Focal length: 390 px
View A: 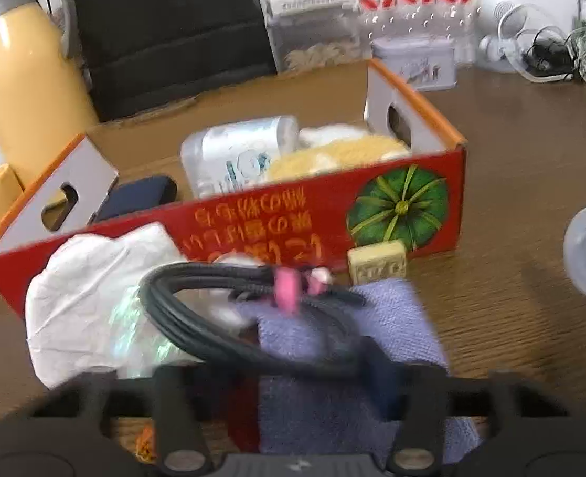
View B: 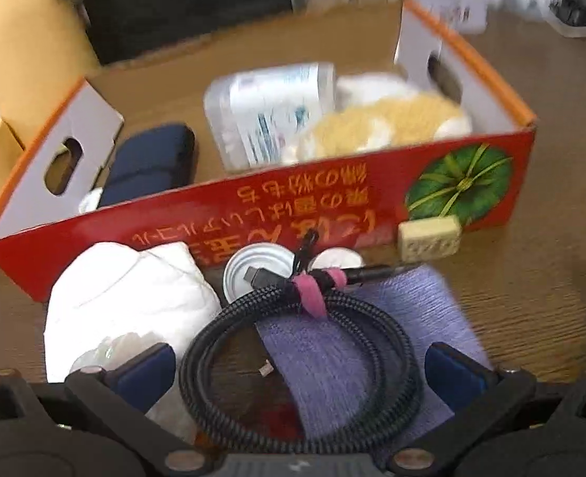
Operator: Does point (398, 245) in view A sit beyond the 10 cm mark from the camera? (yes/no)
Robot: yes
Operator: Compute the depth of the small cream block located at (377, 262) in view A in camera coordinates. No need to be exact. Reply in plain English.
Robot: Roughly 21 cm from the viewpoint.
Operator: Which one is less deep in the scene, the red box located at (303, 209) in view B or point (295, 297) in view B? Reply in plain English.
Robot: Looks like point (295, 297) in view B.
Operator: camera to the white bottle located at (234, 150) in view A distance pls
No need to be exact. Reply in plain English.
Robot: Around 27 cm.
